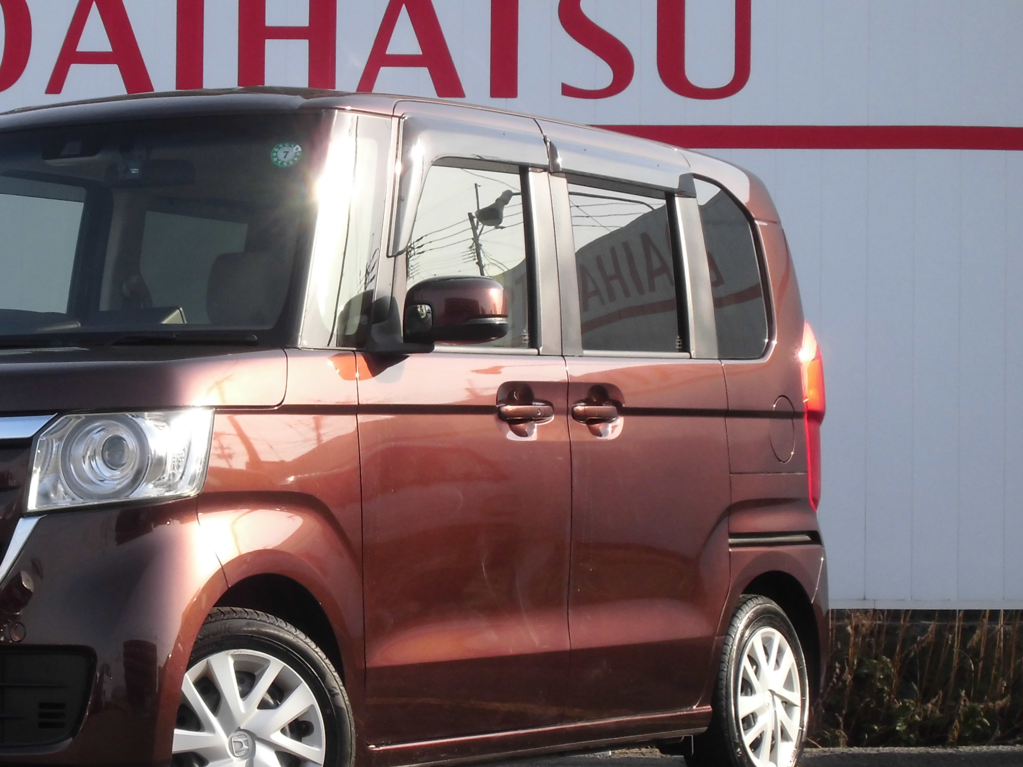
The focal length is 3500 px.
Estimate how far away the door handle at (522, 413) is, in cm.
817.3
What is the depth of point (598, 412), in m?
8.446
